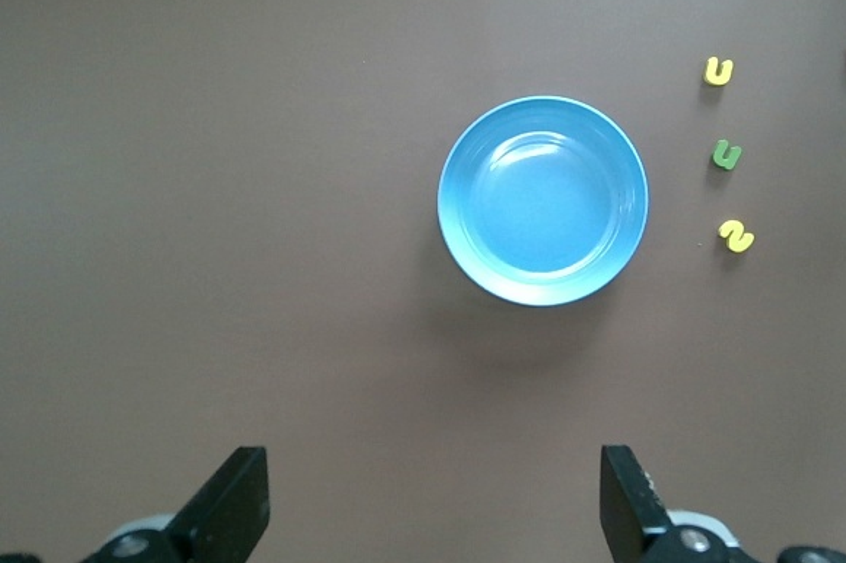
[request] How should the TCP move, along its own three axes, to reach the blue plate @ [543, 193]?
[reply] 79 millimetres to the right / 78 millimetres up / 393 millimetres forward
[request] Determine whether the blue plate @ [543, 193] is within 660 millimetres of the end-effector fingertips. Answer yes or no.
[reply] Yes
